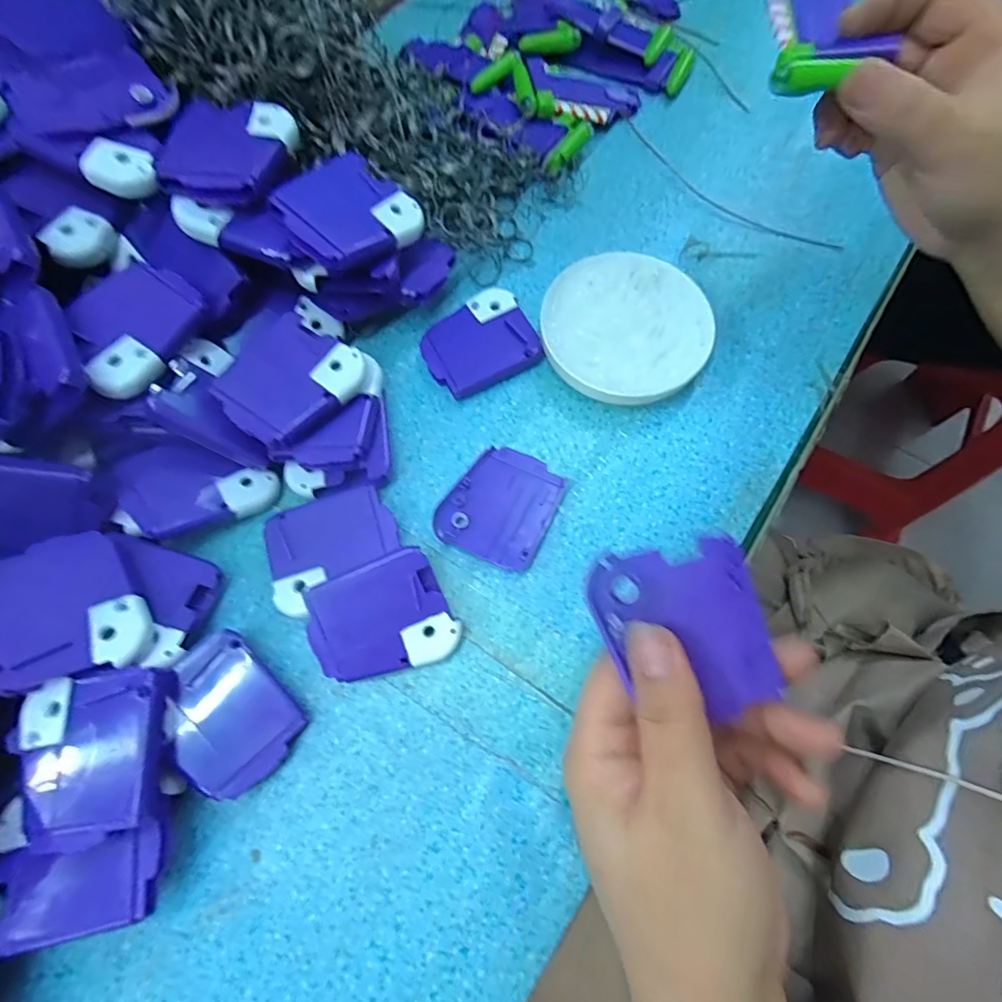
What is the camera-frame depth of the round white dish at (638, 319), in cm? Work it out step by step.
Edge pixels: (539, 328), (716, 328)
True span parallel to the image plane ≈ 9.8 cm
Span in the image = 716 - 539 = 177 px
Focal length ≈ 520 px
Depth = focal length · true span / span in the image = 520 · 9.8 / 177 = 28.8 cm
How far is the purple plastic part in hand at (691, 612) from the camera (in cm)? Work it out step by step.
Edge pixels: (655, 551), (716, 725)
True span parallel to the image plane ≈ 6.3 cm
Span in the image = √((716 - 655)² + (725 - 551)²) = 184 px
Depth = focal length · true span / span in the image = 520 · 6.3 / 184 = 17.8 cm
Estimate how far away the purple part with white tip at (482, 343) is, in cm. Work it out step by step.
Edge pixels: (432, 376), (526, 316)
True span parallel to the image plane ≈ 6.2 cm
Span in the image = √((526 - 432)² + (376 - 316)²) = 112 px
Depth = focal length · true span / span in the image = 520 · 6.2 / 112 = 28.8 cm
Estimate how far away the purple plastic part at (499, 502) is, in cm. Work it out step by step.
Edge pixels: (523, 453), (473, 556)
True span parallel to the image plane ≈ 5.8 cm
Span in the image = √((523 - 473)² + (556 - 453)²) = 114 px
Depth = focal length · true span / span in the image = 520 · 5.8 / 114 = 26.5 cm
